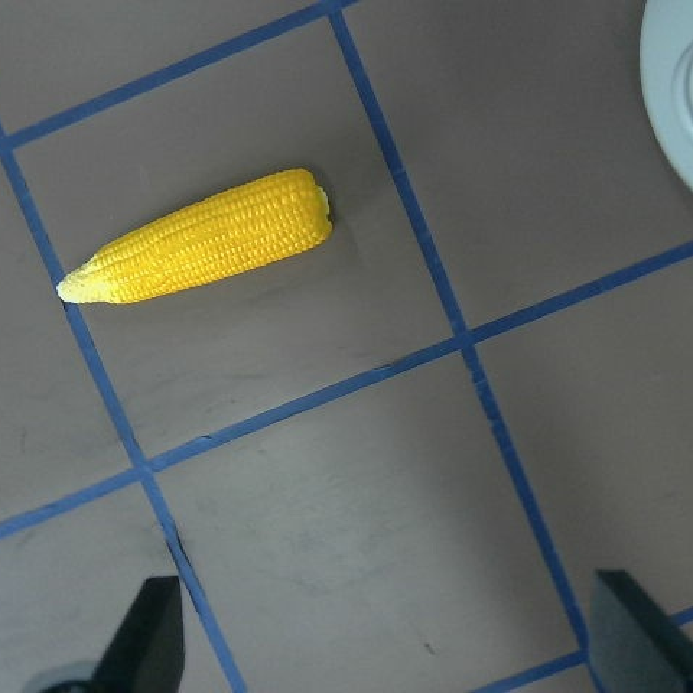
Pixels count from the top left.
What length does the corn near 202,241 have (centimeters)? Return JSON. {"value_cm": 18.6}
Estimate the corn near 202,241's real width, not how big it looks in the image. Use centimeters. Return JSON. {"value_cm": 4.8}
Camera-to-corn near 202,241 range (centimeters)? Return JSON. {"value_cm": 40.9}
